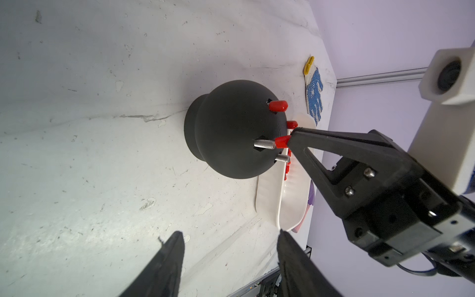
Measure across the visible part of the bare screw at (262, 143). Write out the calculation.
True size ≈ 2.2 cm
Edge pixels: (253, 142), (276, 145)
Size in the image = √((276 - 253)² + (145 - 142)²) = 23 px
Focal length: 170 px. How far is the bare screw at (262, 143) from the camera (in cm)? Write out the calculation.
Distance from the camera = focal length · true size / size in the image = 170 · 2.2 / 23 = 16.3 cm
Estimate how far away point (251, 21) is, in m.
0.306
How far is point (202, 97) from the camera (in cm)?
24.1
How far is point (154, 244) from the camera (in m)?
0.216
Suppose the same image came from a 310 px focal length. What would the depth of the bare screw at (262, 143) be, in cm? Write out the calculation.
Distance from the camera = focal length · true size / size in the image = 310 · 2.2 / 23 = 29.7 cm
